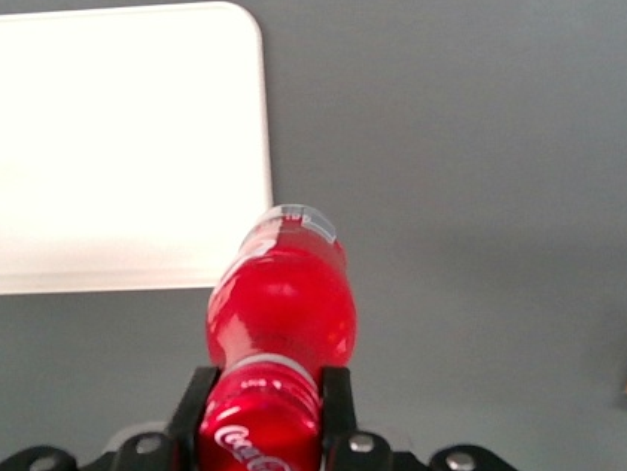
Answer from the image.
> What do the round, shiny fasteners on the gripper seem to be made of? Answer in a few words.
Silver-coloured metal
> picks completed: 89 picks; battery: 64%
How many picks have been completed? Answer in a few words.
89 picks
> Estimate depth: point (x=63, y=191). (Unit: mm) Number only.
546
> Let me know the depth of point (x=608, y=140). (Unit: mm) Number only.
538
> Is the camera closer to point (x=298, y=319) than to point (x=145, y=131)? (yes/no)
yes
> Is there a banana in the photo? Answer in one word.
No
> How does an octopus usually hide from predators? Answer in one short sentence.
It changes its skin's colour and texture to blend in with its surroundings.
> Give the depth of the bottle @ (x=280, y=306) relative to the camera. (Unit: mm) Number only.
185
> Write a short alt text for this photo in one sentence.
A black gripper holds a shiny red bottle over a grey surface, beside a white rectangular object with a rounded corner.
